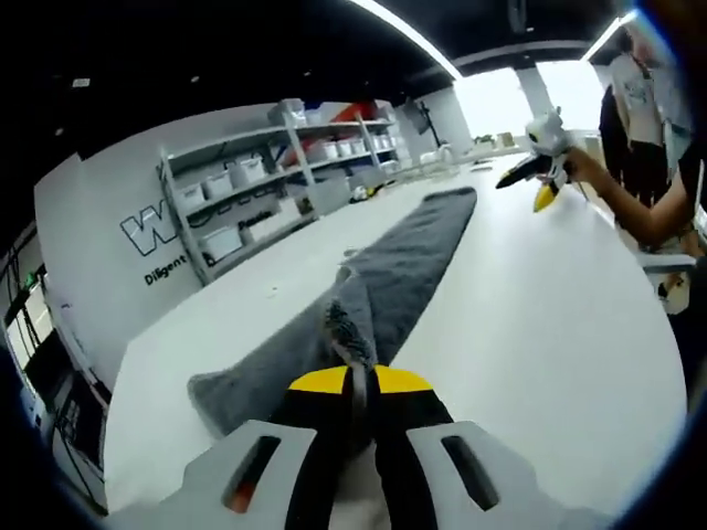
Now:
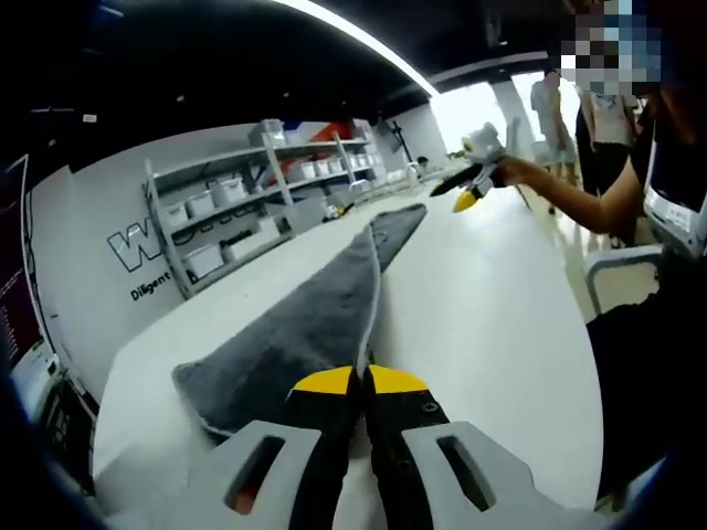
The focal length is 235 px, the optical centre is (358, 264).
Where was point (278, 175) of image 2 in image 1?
[300, 154]
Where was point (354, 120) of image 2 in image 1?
[375, 101]
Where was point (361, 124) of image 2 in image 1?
[384, 105]
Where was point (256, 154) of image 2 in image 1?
[277, 133]
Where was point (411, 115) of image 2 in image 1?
[434, 98]
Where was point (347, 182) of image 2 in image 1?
[370, 163]
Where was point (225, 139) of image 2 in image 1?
[244, 119]
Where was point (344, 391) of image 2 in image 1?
on the gripper
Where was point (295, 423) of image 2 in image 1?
on the gripper
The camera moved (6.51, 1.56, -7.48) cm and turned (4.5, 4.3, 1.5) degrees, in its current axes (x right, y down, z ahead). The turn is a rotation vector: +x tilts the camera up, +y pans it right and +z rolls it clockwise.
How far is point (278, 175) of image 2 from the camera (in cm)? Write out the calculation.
Match in image 1: (300, 154)
Lens distortion: too large to triangulate
Estimated depth ≈ 257.6 cm
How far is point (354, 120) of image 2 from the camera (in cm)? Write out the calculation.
Match in image 1: (375, 101)
Lens distortion: too large to triangulate
Estimated depth ≈ 495.4 cm
